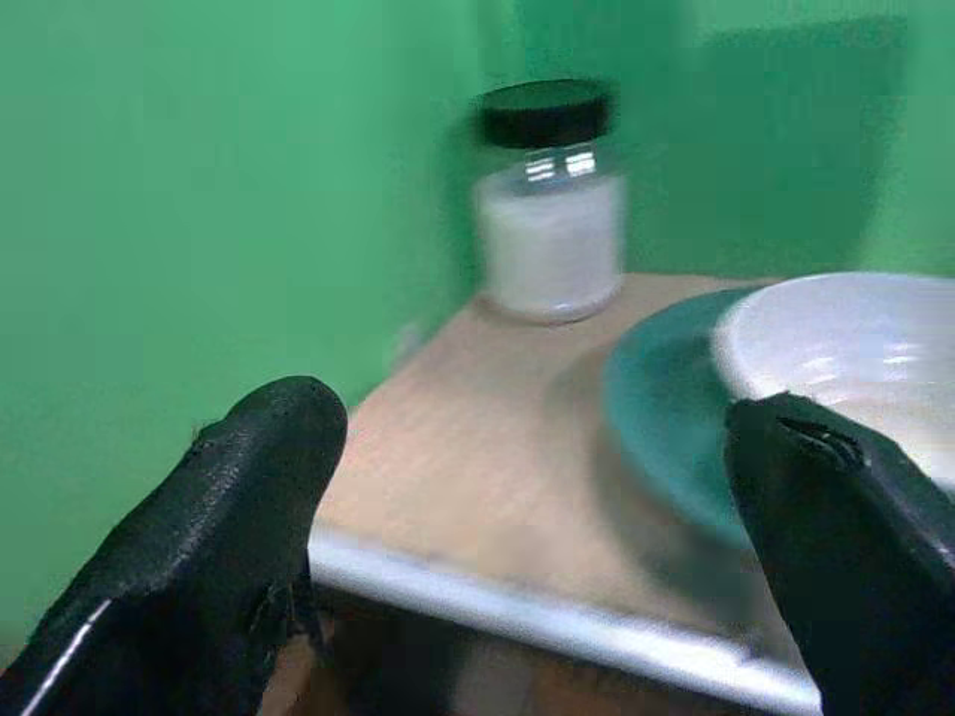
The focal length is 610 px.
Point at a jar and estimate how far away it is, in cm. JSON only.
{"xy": [552, 190], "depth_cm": 38.8}
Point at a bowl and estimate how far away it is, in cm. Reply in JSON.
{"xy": [860, 343], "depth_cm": 30.7}
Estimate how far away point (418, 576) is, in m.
0.27
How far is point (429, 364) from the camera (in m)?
0.40
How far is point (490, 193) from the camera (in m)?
0.40
